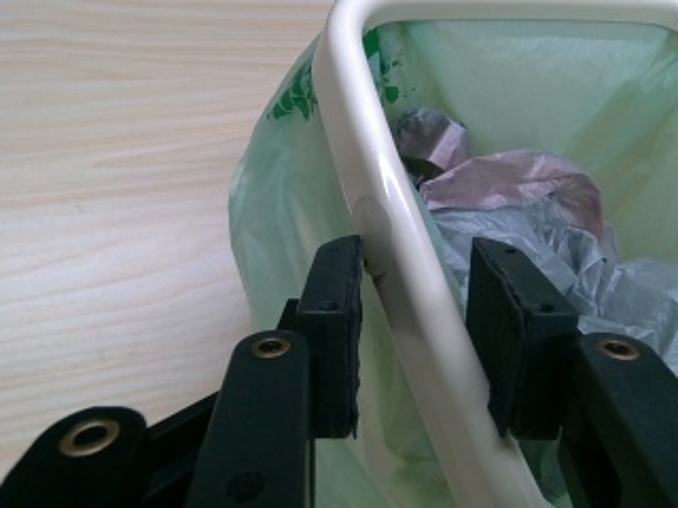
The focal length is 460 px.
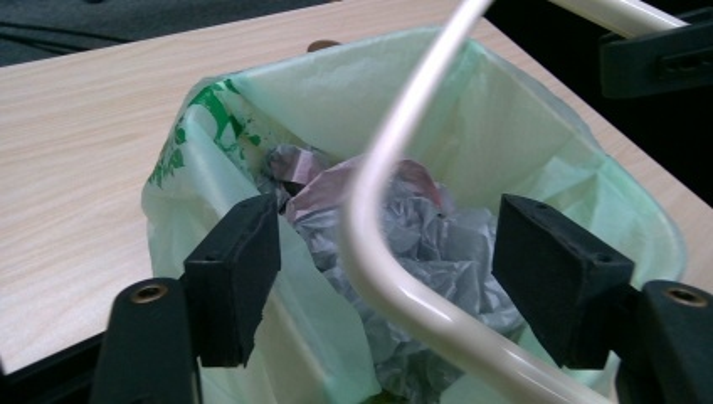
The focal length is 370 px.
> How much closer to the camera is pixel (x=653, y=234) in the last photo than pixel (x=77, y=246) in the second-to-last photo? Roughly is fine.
87 mm
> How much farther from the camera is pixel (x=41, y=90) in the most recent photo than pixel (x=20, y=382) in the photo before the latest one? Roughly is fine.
94 mm
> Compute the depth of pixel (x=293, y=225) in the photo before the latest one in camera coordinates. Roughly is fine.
137 mm
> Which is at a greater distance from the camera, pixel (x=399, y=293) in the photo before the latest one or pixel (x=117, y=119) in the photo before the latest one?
Pixel (x=117, y=119) in the photo before the latest one
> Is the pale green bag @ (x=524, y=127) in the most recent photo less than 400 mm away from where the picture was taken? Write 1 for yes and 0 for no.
1
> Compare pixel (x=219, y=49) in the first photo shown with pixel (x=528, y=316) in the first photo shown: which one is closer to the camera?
Pixel (x=528, y=316) in the first photo shown
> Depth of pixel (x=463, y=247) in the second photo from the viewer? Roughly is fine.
173 mm
